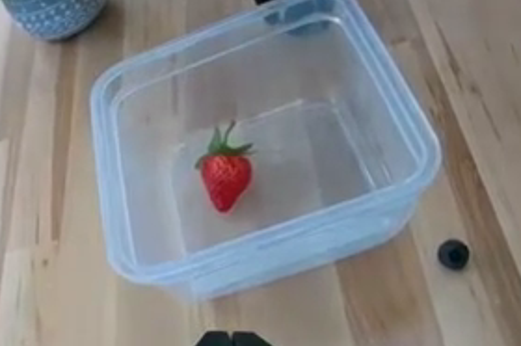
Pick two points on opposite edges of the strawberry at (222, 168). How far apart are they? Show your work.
Physical size ≈ 2.9 cm
Edge pixels: (202, 178), (246, 158)
Apparent size = sqrt((246 - 202)^2 + (178 - 158)^2) = 48 px
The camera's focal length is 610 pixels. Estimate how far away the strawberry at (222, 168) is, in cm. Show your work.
Distance = focal length * physical size / apparent size = 610 * 2.9 / 48 = 36.9 cm
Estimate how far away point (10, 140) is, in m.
0.485
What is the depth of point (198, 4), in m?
0.496
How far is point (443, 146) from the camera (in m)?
0.348
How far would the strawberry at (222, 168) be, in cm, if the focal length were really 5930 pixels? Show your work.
Distance = focal length * physical size / apparent size = 5930 * 2.9 / 48 = 358.3 cm
